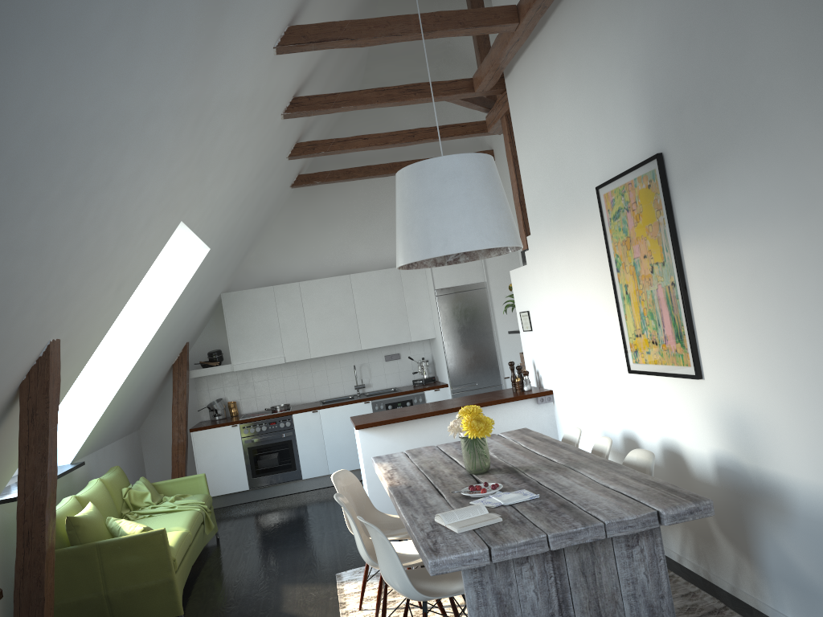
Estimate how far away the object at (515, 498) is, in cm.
323.3
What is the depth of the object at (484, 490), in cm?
341.2
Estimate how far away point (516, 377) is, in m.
6.303
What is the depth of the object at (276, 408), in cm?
832.5
